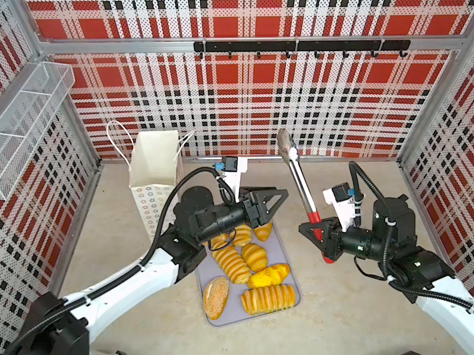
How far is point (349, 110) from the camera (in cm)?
112.9
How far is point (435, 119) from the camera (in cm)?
107.9
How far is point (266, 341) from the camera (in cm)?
83.2
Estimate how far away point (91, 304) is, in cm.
45.5
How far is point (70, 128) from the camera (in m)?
1.107
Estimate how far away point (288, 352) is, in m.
0.814
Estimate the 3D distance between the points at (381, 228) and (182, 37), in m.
0.722
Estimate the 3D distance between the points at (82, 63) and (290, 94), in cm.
64.9
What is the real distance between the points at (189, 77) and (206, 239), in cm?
59.9
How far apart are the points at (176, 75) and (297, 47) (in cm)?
37.2
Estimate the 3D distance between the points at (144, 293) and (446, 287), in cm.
47.7
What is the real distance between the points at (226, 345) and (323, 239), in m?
0.383
